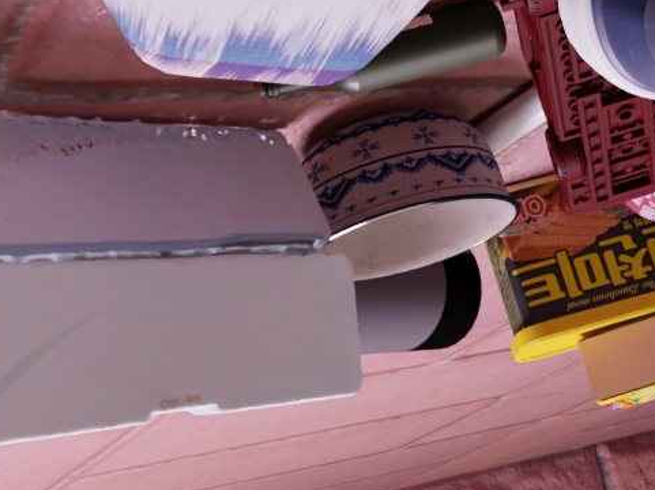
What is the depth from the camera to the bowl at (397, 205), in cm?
63.1
